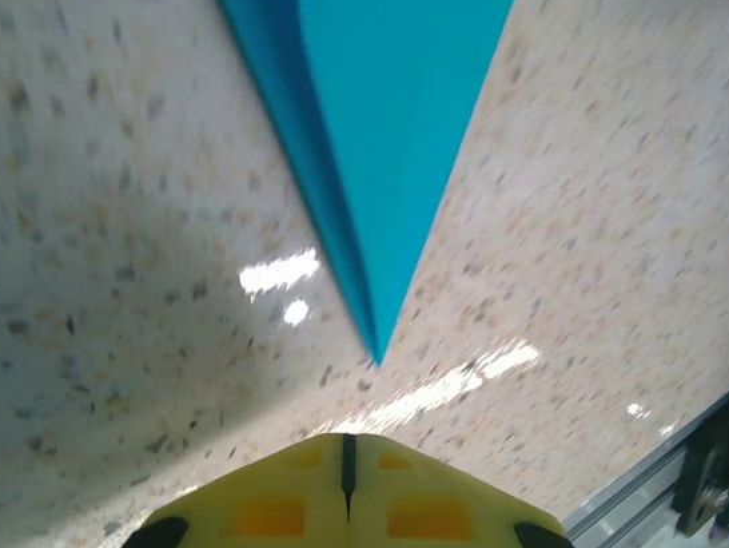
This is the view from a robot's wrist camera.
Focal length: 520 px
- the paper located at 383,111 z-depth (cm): 9.6
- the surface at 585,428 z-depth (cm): 19.0
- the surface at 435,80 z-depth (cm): 10.0
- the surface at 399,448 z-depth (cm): 8.3
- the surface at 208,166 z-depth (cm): 8.1
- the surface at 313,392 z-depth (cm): 11.0
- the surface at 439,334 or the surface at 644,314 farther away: surface at 644,314
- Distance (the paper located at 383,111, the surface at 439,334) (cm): 5.6
